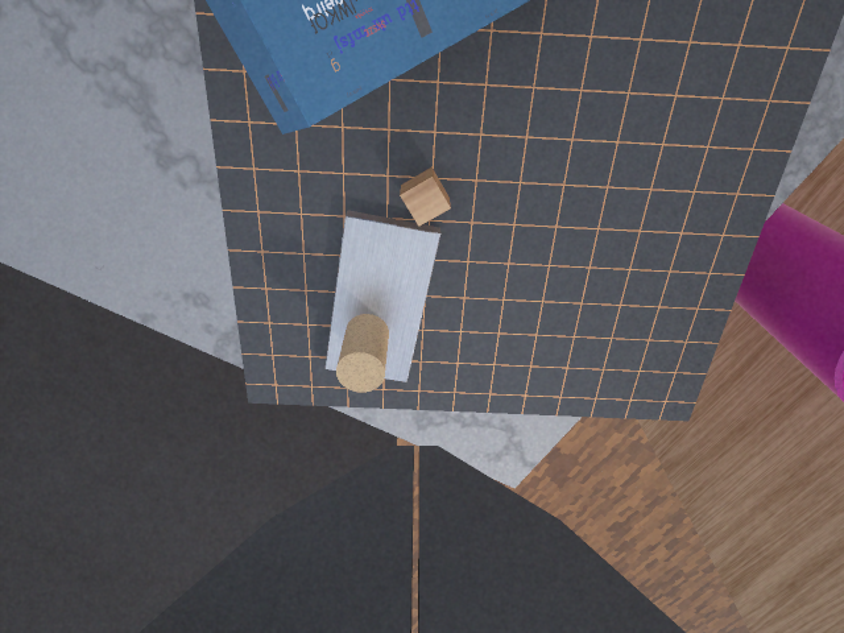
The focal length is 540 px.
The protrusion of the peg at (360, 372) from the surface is 44 mm.
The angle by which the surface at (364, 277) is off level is 0°.
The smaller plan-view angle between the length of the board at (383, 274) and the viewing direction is 11°.
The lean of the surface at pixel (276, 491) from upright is 0°.
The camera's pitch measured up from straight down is 29°.
